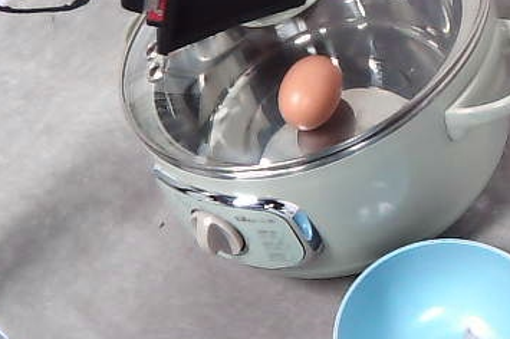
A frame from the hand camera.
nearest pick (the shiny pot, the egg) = The shiny pot.
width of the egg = 1.7 inches.
